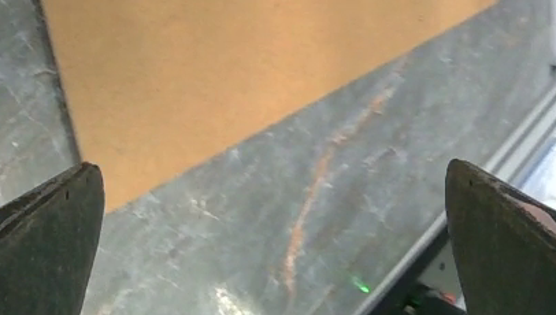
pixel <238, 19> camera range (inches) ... 9
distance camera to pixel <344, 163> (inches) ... 12
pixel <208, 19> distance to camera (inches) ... 9
